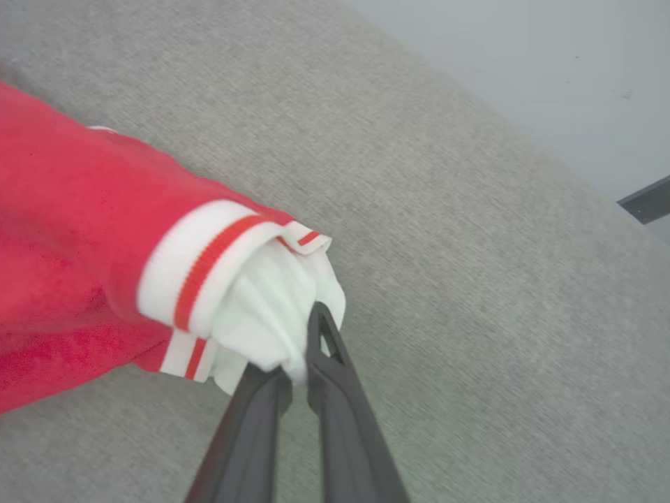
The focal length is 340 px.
Prompt: I'm trying to figure out if the spot at pixel (x=117, y=75) or the spot at pixel (x=661, y=82) is closer to the camera. Which? Use a full sentence.
Response: Looking at the spot at pixel (x=117, y=75) and the spot at pixel (x=661, y=82), what sits nearer the lens is the spot at pixel (x=117, y=75).

Prompt: The spot at pixel (x=417, y=478) — depth? Use a full sentence.
Response: As far as I can tell, the spot at pixel (x=417, y=478) is 0.148m from the camera.

Prompt: how far between the spot at pixel (x=117, y=75) and the spot at pixel (x=553, y=114)
Use a full sentence.
Response: The spot at pixel (x=553, y=114) lies at a distance from the spot at pixel (x=117, y=75) of about 0.453m.

Prompt: Please verify whether the lens is less than 0.73m from the spot at pixel (x=553, y=114).
Response: yes

Prompt: What's the camera's distance to the spot at pixel (x=544, y=251)? Use a full sentence.
Response: The spot at pixel (x=544, y=251) appears at a camera distance of 0.210m.

Prompt: At what distance from the camera does the spot at pixel (x=451, y=87) appear? Use a full sentence.
Response: The camera's distance to the spot at pixel (x=451, y=87) comes out to 0.244m.

Prompt: Find the distance between the spot at pixel (x=567, y=219) and the camera. Use a full sentence.
Response: The spot at pixel (x=567, y=219) sits 0.228m from the camera.

